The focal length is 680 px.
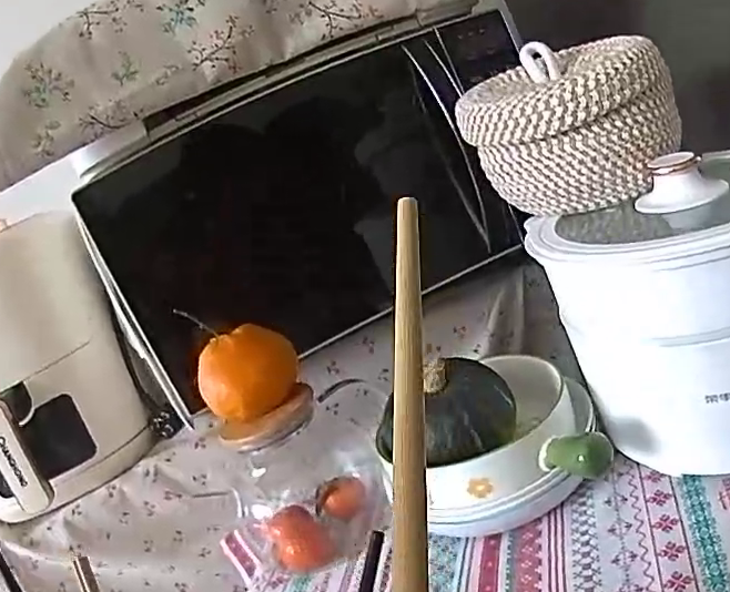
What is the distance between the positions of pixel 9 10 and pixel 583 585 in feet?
3.158

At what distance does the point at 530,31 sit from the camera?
28.61 inches

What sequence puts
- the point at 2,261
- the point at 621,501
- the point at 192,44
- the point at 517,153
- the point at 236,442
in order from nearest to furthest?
the point at 621,501, the point at 517,153, the point at 236,442, the point at 192,44, the point at 2,261

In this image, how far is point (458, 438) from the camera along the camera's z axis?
45.6 cm

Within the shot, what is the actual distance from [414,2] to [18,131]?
358 mm

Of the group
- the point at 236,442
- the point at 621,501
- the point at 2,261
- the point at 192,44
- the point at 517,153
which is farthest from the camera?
the point at 2,261

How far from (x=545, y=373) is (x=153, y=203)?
361 millimetres

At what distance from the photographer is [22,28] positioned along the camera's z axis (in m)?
0.813

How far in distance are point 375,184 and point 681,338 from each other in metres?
0.348

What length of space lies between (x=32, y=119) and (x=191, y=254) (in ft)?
0.625

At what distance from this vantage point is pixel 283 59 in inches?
23.29

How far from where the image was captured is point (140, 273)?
59.0cm

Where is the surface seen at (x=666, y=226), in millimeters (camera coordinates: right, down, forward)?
(185, -51, 400)

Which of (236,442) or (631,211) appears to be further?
(236,442)

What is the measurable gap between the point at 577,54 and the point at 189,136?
0.333 metres

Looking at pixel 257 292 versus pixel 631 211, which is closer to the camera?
pixel 631 211

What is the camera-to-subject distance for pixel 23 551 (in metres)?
0.625

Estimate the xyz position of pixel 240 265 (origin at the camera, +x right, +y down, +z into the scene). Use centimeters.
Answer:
(-11.3, -3.0, 61.7)

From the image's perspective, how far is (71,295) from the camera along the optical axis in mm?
667

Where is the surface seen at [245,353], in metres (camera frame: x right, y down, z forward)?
(-0.090, 0.041, 0.511)

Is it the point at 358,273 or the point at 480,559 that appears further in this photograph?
the point at 358,273

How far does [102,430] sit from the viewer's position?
26.06 inches

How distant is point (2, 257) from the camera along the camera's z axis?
616mm
